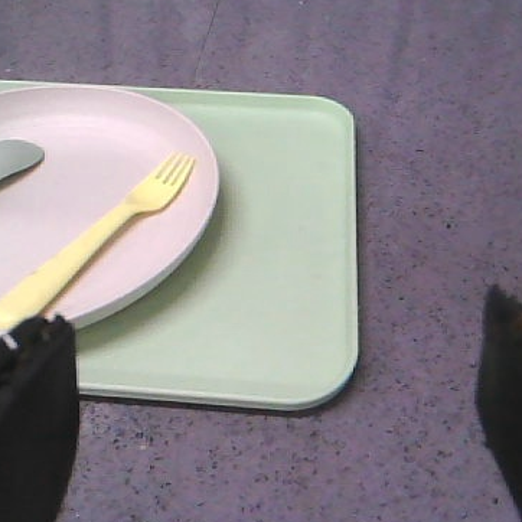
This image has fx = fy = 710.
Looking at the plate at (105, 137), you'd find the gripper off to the right in this shot.
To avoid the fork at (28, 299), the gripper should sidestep right.
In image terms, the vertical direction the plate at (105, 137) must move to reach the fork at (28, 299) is down.
